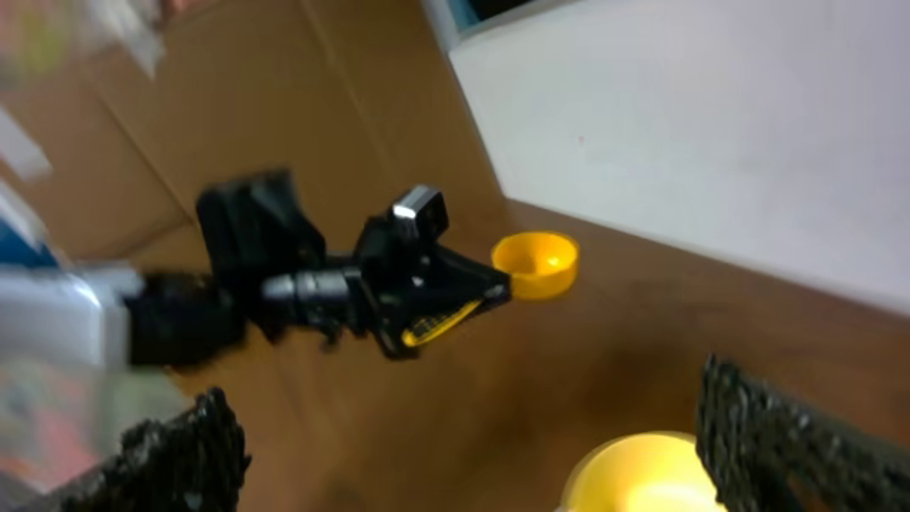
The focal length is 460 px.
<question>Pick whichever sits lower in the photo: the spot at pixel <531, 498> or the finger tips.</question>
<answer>the spot at pixel <531, 498></answer>
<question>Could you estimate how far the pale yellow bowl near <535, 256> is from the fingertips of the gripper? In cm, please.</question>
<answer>29.0 cm</answer>
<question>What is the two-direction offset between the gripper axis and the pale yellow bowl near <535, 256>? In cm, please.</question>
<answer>right 6.7 cm / down 8.7 cm</answer>
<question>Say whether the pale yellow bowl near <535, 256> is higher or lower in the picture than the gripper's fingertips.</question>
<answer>higher</answer>
